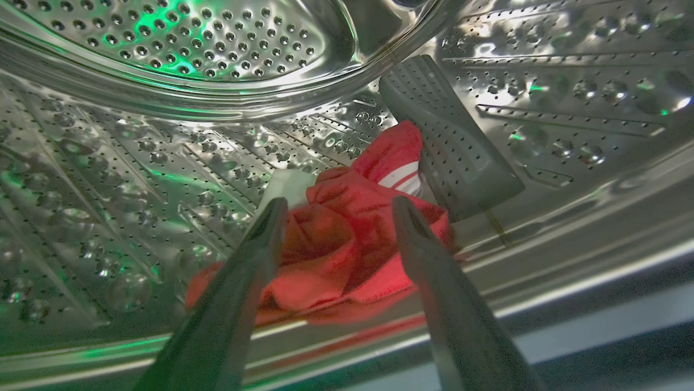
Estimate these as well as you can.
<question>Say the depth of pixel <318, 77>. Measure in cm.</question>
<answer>It's roughly 33.4 cm from the lens.</answer>
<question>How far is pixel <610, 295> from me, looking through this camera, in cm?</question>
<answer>The depth is 10.0 cm.</answer>
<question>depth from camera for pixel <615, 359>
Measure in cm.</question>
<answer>The camera is 9.2 cm from pixel <615, 359>.</answer>
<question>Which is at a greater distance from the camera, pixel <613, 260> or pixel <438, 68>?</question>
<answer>Pixel <438, 68> lies farther out.</answer>
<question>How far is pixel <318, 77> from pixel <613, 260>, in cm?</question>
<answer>31.8 cm or so.</answer>
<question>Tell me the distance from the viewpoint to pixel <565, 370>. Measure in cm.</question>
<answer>I'd estimate 9.9 cm.</answer>
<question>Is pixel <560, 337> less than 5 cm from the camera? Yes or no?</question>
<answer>no</answer>
